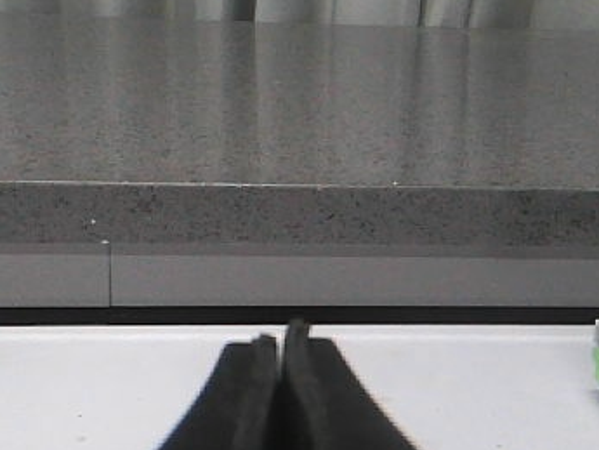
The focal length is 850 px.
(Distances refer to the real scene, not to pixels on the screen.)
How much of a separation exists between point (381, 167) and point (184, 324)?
162mm

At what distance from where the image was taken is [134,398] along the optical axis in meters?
0.47

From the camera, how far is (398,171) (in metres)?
0.55

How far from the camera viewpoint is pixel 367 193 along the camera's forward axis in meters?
0.52

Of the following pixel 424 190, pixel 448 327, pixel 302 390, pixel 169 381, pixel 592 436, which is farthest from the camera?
pixel 448 327

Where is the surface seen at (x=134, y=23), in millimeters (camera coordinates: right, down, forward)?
(-209, -255, 1068)

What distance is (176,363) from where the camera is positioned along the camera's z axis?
0.50 metres

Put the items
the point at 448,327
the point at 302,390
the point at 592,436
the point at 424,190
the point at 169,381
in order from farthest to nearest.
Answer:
the point at 448,327
the point at 424,190
the point at 169,381
the point at 592,436
the point at 302,390

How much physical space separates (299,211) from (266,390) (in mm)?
413

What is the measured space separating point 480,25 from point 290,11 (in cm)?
25.5

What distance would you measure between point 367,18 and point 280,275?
0.67m

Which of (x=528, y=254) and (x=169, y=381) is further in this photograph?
(x=528, y=254)

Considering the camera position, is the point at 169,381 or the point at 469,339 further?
the point at 469,339

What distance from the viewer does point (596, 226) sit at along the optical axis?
536mm

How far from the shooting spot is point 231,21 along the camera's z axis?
44.38 inches

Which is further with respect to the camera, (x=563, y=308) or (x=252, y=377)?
(x=563, y=308)

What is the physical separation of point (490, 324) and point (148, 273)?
22.5 centimetres

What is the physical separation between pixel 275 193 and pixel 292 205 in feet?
0.04

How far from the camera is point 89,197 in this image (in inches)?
19.86

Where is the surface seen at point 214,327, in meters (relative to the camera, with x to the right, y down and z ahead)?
(-0.054, 0.065, 0.545)

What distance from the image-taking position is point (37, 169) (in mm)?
521

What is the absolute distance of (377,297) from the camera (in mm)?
555

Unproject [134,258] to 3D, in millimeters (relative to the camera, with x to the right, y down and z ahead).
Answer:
(-103, 21, 529)
